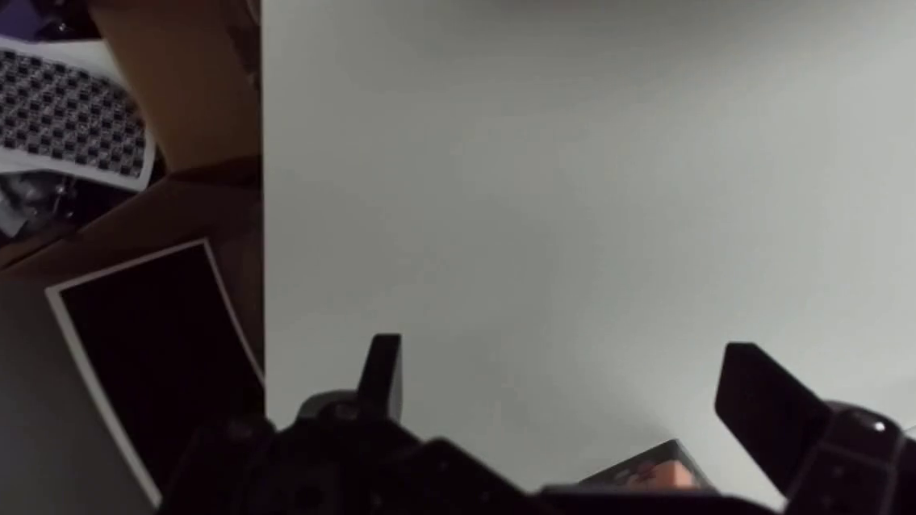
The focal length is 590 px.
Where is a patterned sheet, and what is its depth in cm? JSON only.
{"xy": [62, 113], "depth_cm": 108.2}
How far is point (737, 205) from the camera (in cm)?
50.7
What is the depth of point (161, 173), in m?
1.166
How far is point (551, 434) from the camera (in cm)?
63.6
